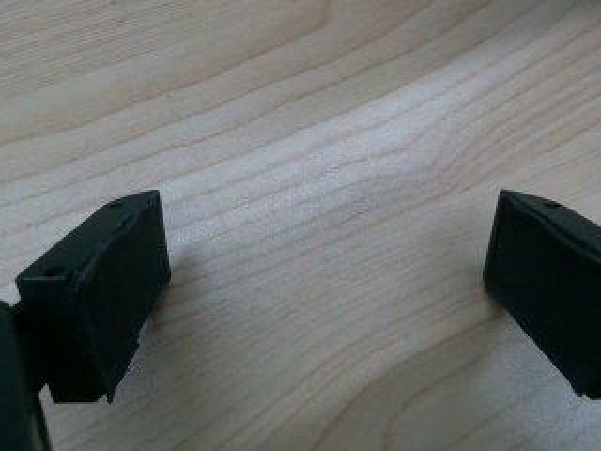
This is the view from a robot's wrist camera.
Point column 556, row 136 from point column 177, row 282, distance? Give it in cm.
11.6
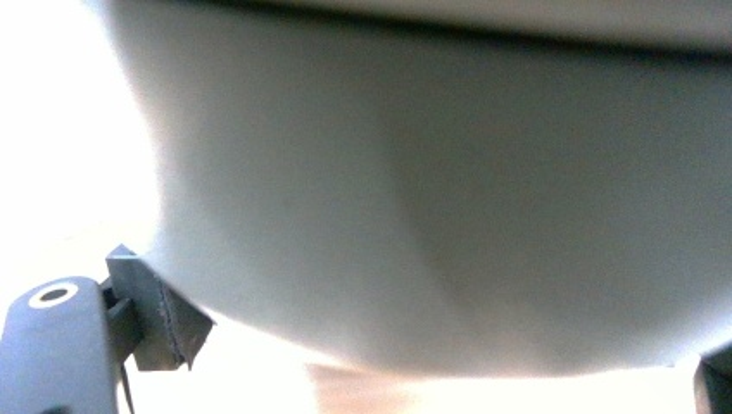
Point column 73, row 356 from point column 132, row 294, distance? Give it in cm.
1.9
